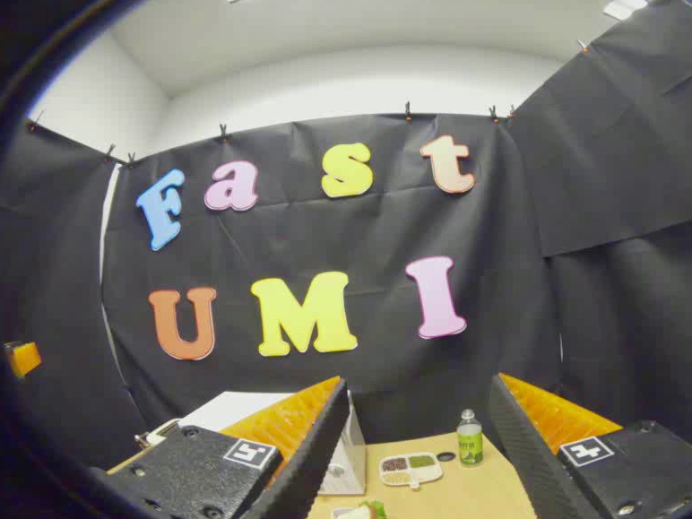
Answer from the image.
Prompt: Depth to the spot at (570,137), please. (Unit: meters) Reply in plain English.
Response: The spot at (570,137) sits 0.639m from the camera.

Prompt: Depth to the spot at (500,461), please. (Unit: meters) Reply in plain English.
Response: The spot at (500,461) sits 0.494m from the camera.

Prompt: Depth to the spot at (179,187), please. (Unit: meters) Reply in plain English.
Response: The spot at (179,187) sits 1.051m from the camera.

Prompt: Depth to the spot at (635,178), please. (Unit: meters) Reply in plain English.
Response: The spot at (635,178) sits 0.425m from the camera.

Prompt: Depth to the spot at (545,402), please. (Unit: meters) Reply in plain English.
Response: The spot at (545,402) sits 0.090m from the camera.

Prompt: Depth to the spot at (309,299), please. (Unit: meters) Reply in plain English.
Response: The spot at (309,299) sits 0.967m from the camera.

